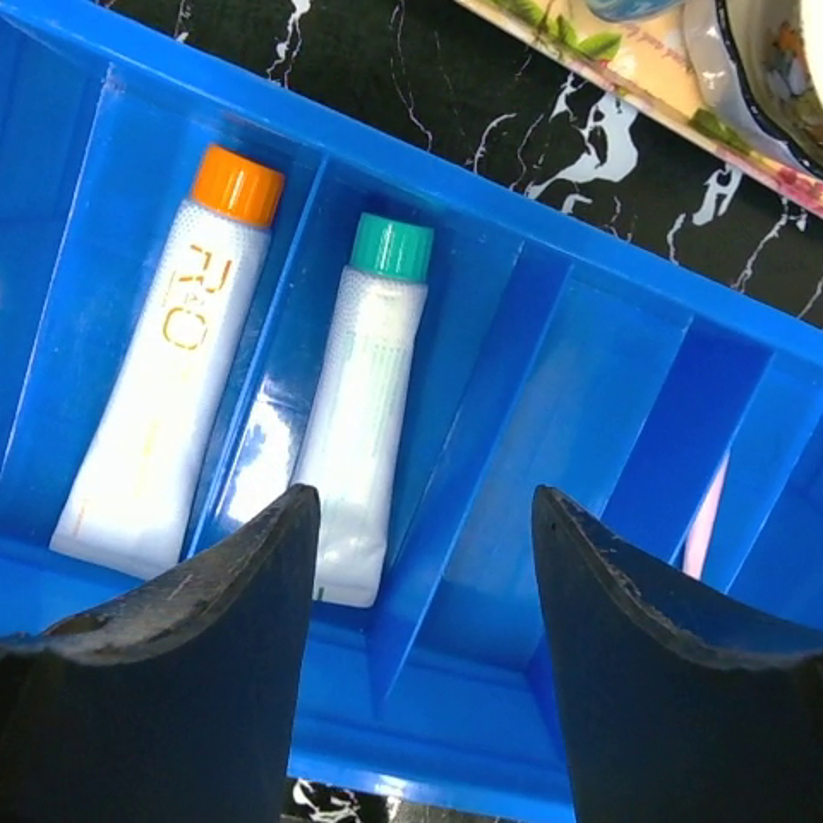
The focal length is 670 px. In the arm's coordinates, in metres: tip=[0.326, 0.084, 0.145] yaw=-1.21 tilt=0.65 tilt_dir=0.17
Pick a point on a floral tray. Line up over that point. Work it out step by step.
Floral tray: at (631, 59)
Spot straight below the gripper: (390, 406)
Offset right in the picture ~ 0.097 m
Offset up in the picture ~ 0.129 m
Picture right, in the arm's axes = (cos(yaw), sin(yaw)) = (cos(-1.21), sin(-1.21)) = (0.353, -0.936)
Picture up, in the arm's axes = (-sin(yaw), cos(yaw)) = (0.936, 0.353)
Move = offset right * picture right + offset up * picture up = 0.097 * (0.353, -0.936) + 0.129 * (0.936, 0.353) = (0.155, -0.045) m
Goal = tip + move = (0.326, 0.084) + (0.155, -0.045) = (0.481, 0.039) m
Distance to move = sqrt(0.155**2 + (-0.045)**2) = 0.161 m
Lined up before the move (within 0.02 m)? 0.161 >= 0.02, so no
